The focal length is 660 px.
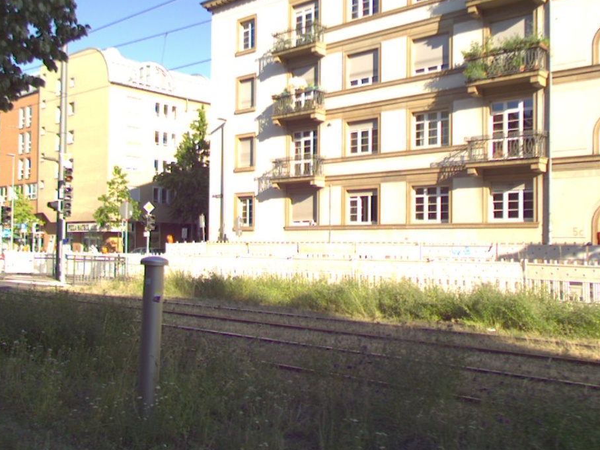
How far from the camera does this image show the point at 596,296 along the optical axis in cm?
1302

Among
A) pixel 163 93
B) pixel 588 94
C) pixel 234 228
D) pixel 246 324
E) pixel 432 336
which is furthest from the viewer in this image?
pixel 163 93

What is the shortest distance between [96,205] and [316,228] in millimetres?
34200

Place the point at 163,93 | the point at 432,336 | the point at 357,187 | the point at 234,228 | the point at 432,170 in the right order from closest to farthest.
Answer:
1. the point at 432,336
2. the point at 432,170
3. the point at 357,187
4. the point at 234,228
5. the point at 163,93

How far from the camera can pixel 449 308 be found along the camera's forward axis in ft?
40.8

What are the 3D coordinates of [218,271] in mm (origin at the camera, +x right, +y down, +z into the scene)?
(-2508, 1406, 20220)

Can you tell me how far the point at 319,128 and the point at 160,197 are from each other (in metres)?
34.6

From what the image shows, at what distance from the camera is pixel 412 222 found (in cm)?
2892

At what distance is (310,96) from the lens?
3192 centimetres

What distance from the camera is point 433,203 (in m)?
31.5

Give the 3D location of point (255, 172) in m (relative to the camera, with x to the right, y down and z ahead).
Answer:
(-2.39, -2.71, 35.29)

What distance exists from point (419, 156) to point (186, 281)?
1306 cm

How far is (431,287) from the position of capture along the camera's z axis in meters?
14.8

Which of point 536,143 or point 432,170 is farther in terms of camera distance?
point 432,170

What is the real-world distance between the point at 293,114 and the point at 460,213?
10.6 meters

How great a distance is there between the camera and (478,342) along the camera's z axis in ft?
35.5

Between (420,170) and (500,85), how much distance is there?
16.2 ft

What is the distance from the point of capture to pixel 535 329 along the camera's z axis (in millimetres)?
11317

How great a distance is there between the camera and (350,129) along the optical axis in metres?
31.3

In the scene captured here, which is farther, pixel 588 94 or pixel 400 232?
pixel 400 232

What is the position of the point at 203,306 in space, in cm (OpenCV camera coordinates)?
(-245, 202, 1676)

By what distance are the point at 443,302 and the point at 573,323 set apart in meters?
2.43
